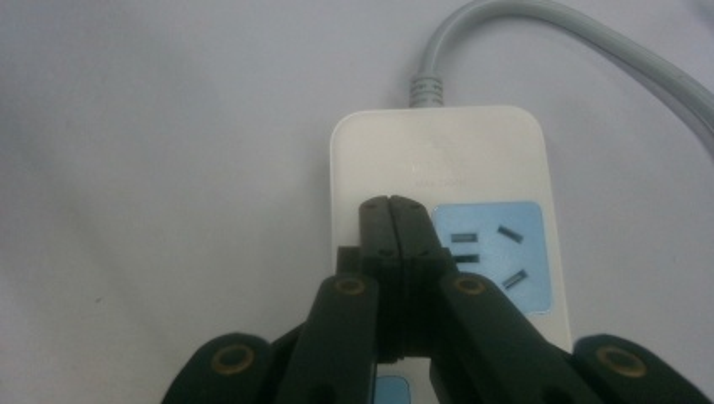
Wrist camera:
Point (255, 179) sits 148mm from the camera.
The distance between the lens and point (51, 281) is 141mm.
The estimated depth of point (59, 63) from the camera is 156mm.
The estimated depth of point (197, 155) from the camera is 149mm.
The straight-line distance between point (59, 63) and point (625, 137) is 241mm.
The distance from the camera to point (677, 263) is 141mm.
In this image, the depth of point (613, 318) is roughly 138mm.
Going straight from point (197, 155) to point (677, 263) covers 195mm.
